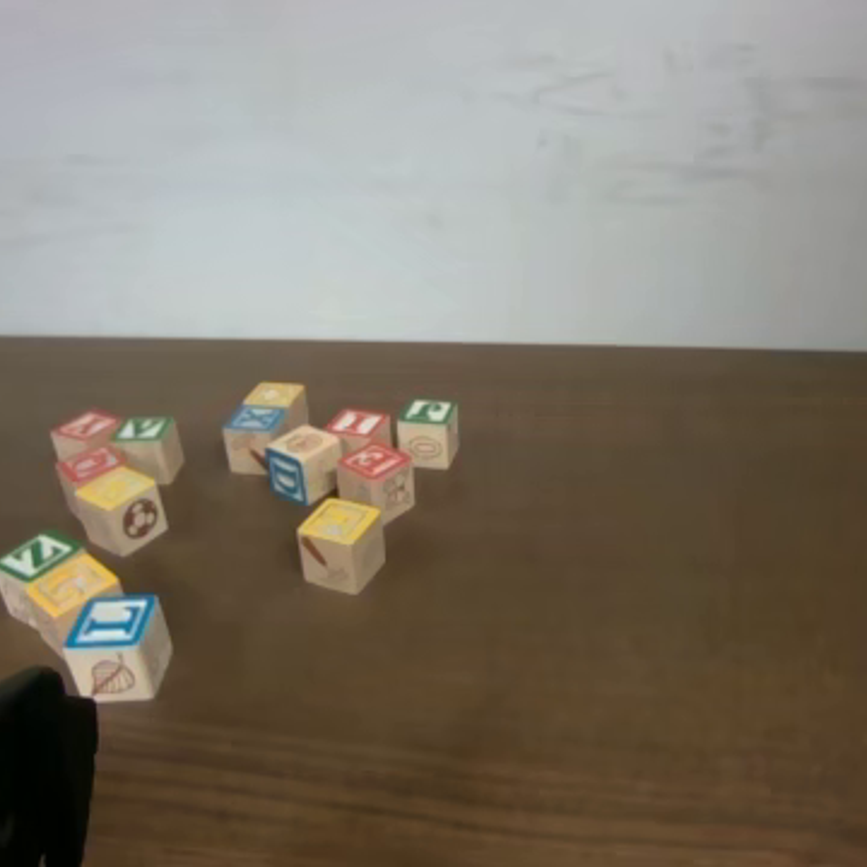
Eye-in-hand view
- What's the blue-faced cube at (116, 651)'s width?
- Roughly 41 mm.
